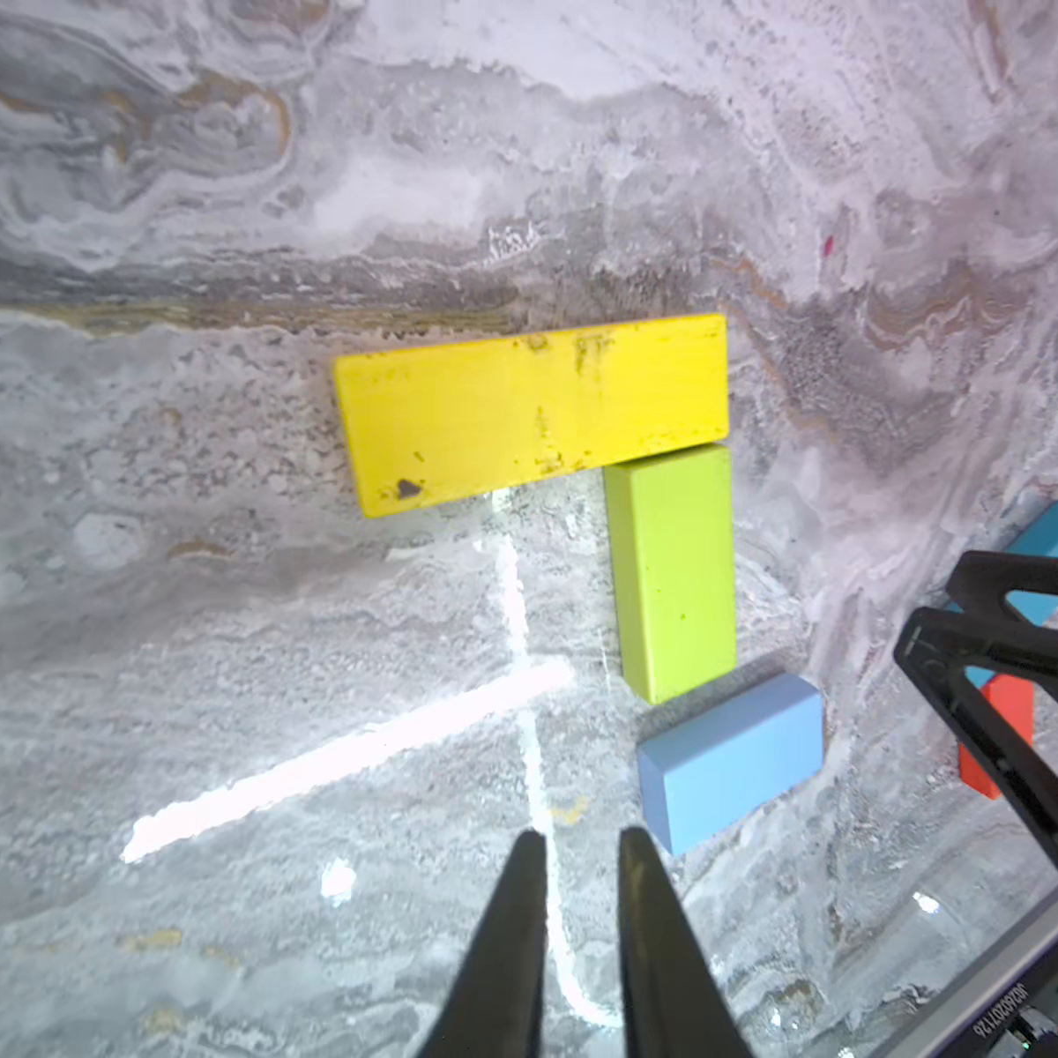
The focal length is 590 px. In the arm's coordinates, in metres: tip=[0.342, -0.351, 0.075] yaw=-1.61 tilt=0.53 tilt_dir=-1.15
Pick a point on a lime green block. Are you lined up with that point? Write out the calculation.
Lime green block: pixel (674, 567)
Spot straight below the gripper: (470, 683)
Error right in the picture: about 0.050 m
Error up in the picture: about 0.025 m
Picture right, in the arm's axes = (cos(yaw), sin(yaw)) = (cos(-1.61), sin(-1.61)) = (-0.039, -0.999)
Picture up, in the arm's axes = (-sin(yaw), cos(yaw)) = (0.999, -0.039)
Move = error right * picture right + error up * picture up = 0.050 * (-0.039, -0.999) + 0.025 * (0.999, -0.039) = (0.023, -0.051) m
Target = tip + move = (0.342, -0.351) + (0.023, -0.051) = (0.365, -0.402) m
Length of the move = sqrt(0.023^2 + (-0.051)^2) = 0.056 m
Lined up (within 0.02 m)? 0.056 >= 0.02, so no
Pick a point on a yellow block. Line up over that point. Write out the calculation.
Yellow block: pixel (532, 411)
Spot straight below the gripper: (470, 683)
Error right in the picture: about 0.013 m
Error up in the picture: about 0.063 m
Picture right, in the arm's axes = (cos(yaw), sin(yaw)) = (cos(-1.61), sin(-1.61)) = (-0.039, -0.999)
Picture up, in the arm's axes = (-sin(yaw), cos(yaw)) = (0.999, -0.039)
Move = error right * picture right + error up * picture up = 0.013 * (-0.039, -0.999) + 0.063 * (0.999, -0.039) = (0.062, -0.015) m
Target = tip + move = (0.342, -0.351) + (0.062, -0.015) = (0.404, -0.366) m
Length of the move = sqrt(0.062^2 + (-0.015)^2) = 0.064 m
Lined up before moving (within 0.02 m)? 0.064 >= 0.02, so no
